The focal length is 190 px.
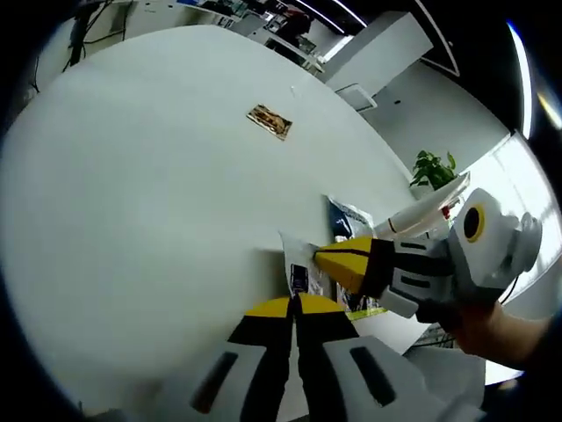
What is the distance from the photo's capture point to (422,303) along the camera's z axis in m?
0.09

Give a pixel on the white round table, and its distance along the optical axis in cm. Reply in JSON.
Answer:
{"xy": [158, 202], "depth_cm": 11.0}

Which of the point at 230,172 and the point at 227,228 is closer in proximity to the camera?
the point at 227,228

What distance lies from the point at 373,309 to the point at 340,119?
0.57 m

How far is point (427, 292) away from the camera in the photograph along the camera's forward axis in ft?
0.31

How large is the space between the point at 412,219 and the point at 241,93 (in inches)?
13.12

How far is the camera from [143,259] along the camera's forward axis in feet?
0.29

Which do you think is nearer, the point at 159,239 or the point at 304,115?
the point at 159,239

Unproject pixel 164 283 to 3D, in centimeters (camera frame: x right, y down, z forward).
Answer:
(-7.4, 4.5, 8.9)

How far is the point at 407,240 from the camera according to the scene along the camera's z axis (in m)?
0.15

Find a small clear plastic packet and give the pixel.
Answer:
[297,265]

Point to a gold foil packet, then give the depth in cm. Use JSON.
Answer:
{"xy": [269, 120], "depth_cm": 25.3}

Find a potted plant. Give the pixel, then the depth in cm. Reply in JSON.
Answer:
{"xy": [433, 169], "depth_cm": 73.1}

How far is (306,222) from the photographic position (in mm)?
193

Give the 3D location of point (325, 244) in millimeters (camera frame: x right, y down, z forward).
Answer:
(43, 37, 194)

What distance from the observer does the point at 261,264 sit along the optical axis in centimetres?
13.8

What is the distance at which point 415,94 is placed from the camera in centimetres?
213.1

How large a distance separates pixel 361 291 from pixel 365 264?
0.89 inches

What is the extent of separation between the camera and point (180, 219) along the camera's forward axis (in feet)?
0.38

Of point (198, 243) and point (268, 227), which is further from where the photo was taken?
point (268, 227)

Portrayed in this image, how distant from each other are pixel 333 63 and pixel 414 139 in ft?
5.60
